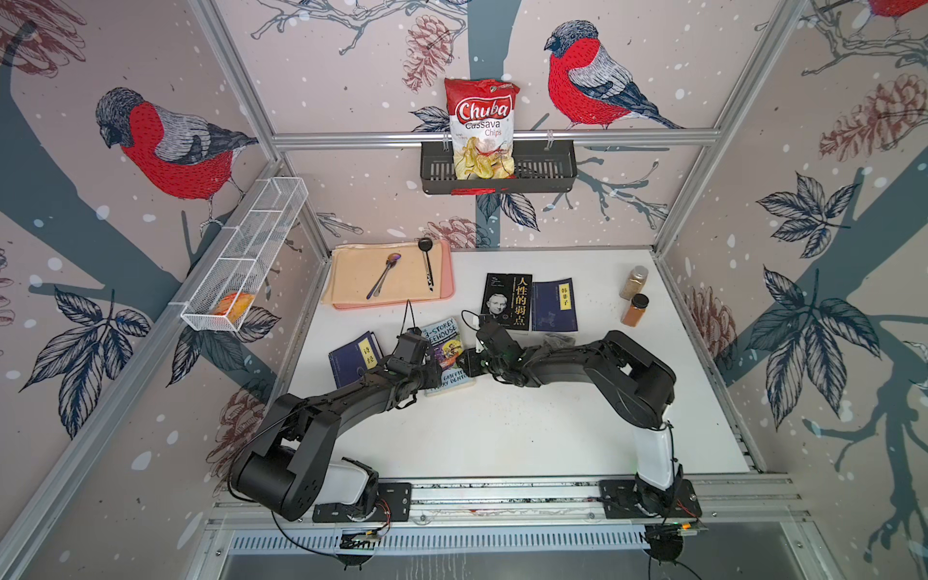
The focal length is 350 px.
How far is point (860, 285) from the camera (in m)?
0.63
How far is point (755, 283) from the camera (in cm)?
83.0
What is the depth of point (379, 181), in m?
1.08
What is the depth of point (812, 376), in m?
0.72
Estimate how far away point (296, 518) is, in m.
0.43
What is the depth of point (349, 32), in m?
0.78
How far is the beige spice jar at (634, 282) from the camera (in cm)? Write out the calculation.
Edges: (626, 299), (643, 266)
Physical size ≈ 11.4 cm
Apparent size = √((643 - 626)² + (299 - 266)²) = 37 px
Distance from the camera = focal length · physical size / apparent size = 350 · 11.4 / 37 = 107.8 cm
